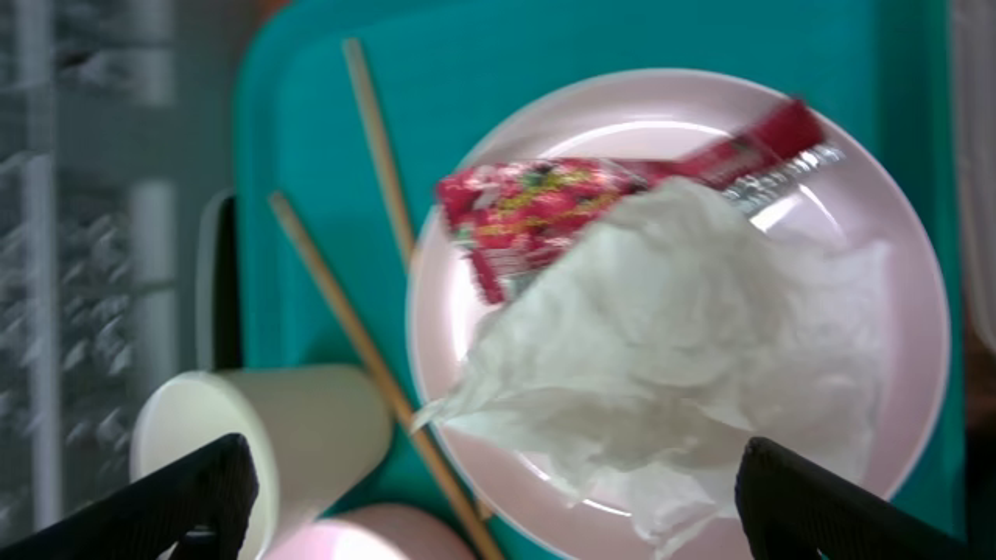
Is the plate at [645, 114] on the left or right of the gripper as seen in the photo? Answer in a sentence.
To line up with the plate at [645, 114], the gripper must shift right.

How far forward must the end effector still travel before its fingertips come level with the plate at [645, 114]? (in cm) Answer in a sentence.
For the fingertips to be even with the plate at [645, 114], the arm must advance 12.3 centimeters.

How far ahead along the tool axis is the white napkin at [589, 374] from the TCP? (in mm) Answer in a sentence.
The along-axis distance from the fingertips to the white napkin at [589, 374] works out to 71 millimeters.

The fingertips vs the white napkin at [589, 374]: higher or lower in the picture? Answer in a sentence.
The fingertips are lower in the picture.

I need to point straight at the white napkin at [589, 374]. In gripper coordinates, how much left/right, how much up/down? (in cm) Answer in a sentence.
The sideways and vertical offset from the gripper's axis to the white napkin at [589, 374] is 3.2 centimeters right and 3.0 centimeters down.

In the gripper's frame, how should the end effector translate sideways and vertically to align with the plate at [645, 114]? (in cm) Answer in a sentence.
The alignment correction needed for the plate at [645, 114] in the tool frame is 5.5 centimeters right and 4.9 centimeters up.

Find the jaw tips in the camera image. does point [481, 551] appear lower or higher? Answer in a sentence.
In the camera image, point [481, 551] appears lower than the jaw tips.

